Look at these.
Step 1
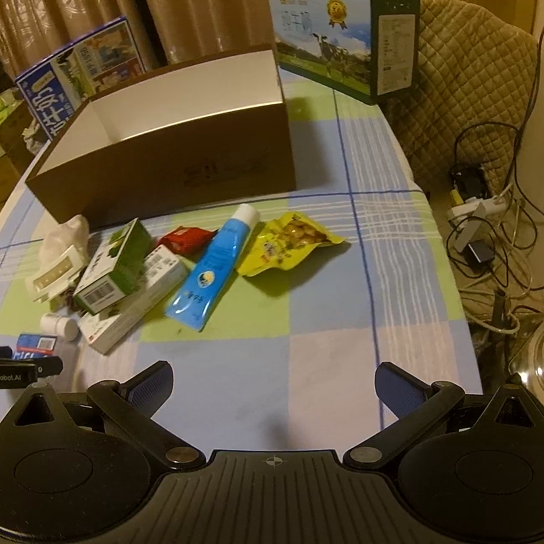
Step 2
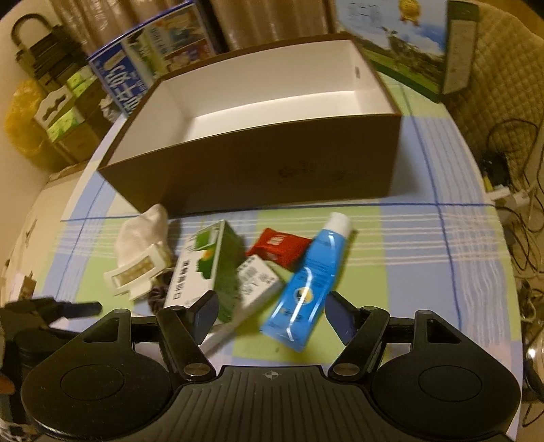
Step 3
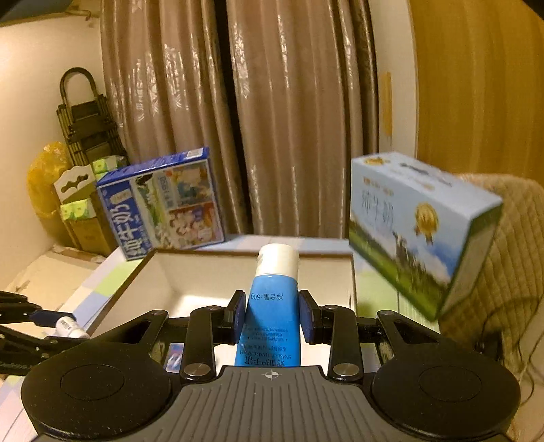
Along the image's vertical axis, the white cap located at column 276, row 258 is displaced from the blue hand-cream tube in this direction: up.
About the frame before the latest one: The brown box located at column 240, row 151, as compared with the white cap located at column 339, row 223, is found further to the left in the image.
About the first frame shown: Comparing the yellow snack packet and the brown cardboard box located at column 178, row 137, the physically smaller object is the yellow snack packet.
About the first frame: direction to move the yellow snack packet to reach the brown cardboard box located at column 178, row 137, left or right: left
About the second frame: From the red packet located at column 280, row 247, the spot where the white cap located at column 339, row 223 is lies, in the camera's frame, 0.059 m to the right, 0.024 m up and 0.001 m back.
